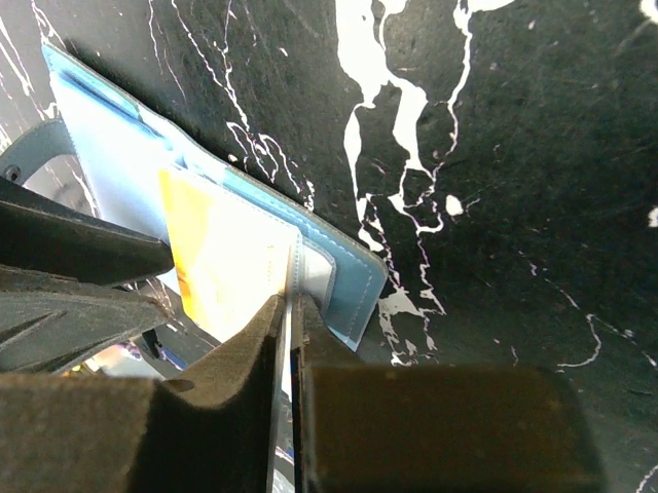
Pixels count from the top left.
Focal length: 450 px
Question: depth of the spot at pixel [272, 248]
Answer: 142 mm

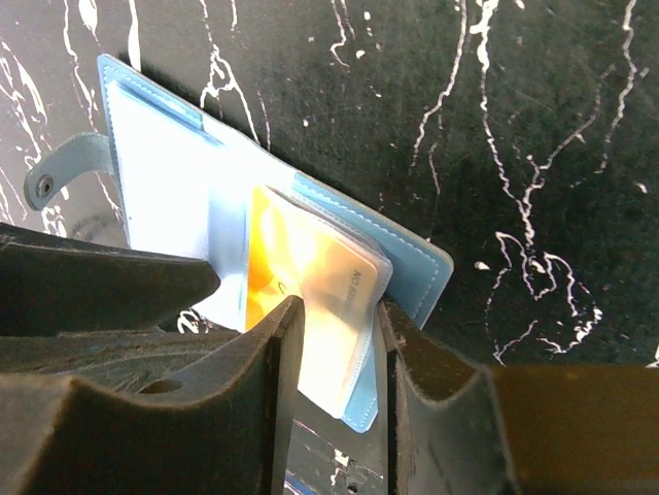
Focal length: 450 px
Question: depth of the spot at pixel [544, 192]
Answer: 103 mm

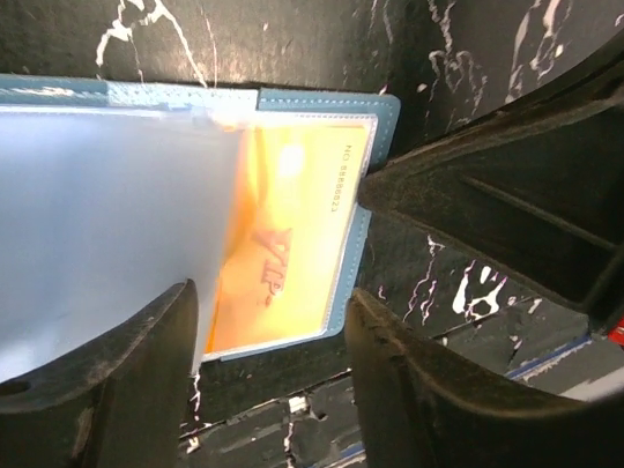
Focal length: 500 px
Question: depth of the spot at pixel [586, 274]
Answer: 156 mm

